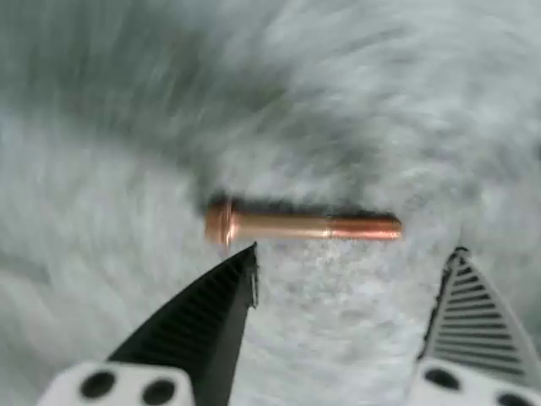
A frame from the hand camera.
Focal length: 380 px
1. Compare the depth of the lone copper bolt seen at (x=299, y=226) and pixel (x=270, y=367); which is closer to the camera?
the lone copper bolt seen at (x=299, y=226)
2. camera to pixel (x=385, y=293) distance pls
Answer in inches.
7in
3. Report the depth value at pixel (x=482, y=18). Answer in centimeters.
13cm
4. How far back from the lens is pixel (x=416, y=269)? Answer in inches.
6in
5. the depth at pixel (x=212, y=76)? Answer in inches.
5in
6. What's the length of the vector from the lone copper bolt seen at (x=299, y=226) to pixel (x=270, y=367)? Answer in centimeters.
8cm
